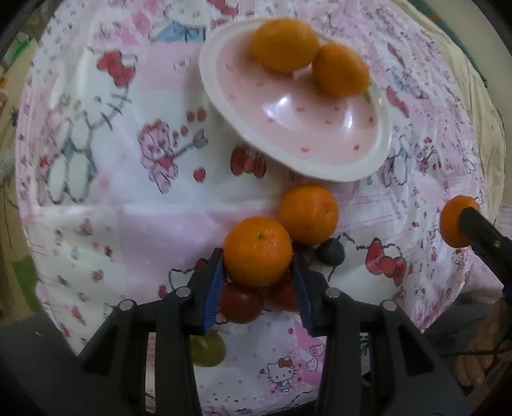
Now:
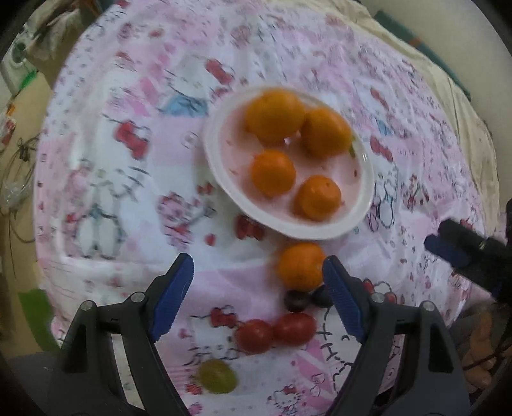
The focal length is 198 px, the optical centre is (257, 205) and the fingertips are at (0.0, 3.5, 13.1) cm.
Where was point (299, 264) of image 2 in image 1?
[306, 211]
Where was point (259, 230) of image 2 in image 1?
[260, 165]
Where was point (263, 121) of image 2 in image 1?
[271, 46]
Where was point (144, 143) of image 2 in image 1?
[129, 71]
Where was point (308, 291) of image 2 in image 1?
[314, 245]
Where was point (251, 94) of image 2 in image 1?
[257, 22]
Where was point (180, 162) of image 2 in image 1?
[169, 87]
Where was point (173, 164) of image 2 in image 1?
[161, 89]
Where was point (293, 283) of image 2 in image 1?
[298, 232]
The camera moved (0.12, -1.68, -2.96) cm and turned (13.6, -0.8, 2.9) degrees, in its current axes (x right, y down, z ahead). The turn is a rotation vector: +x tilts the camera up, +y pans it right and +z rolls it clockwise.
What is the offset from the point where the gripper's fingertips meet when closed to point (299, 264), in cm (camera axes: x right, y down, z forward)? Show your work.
Match in image 1: (306, 211)
Lens distortion: too large to triangulate
Depth ≈ 15.0 cm
Right of the camera ≈ 3.4 cm
Down from the camera ≈ 4.7 cm
Offset = (right, down, depth) - fingertips = (3.4, 4.7, 15.0) - (0.0, 3.5, 13.1) = (3.4, 1.2, 1.9) cm
Between the fingers? no
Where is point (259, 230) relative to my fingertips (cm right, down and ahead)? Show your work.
Match in image 1: (260, 165)
Lens distortion: small
Corrected for the turn = (260, 165) rotated by (-13.6, 0.8, -2.9) degrees = (262, 212)
Parallax in y = 212 - 230 = -18 px
Pixels from centre = 212 - 205 = 7 px
Depth = (focal length · move down - pixels from centre · move ahead) / parallax = (198 · (-1.68) - 7 · (-2.96)) / (-18) = (-332.64 - (-20.72)) / (-18) = -311.92 / (-18) = 17.3 cm
Right of the camera = (x - centre x) · depth / focal length = (259 - 257) · 17.3 / 198 = 0.2 cm
Down from the camera = (y - centre y) · depth / focal length = (230 - 205) · 17.3 / 198 = 2.2 cm
Offset = (right, down, depth) - fingertips = (0.2, 2.2, 17.3) - (0.0, 3.5, 13.1) = (0.2, -1.3, 4.2) cm
Between the fingers? no
